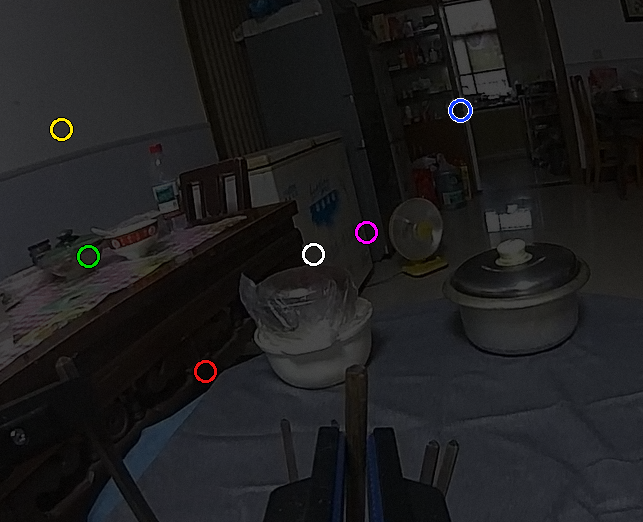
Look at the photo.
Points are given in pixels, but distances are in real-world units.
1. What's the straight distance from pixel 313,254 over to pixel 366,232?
0.95m
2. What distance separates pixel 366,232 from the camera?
3.17m
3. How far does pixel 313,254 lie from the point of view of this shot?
2.29m
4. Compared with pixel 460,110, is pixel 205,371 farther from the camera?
no
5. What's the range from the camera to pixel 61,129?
1.79m
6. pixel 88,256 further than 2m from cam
no
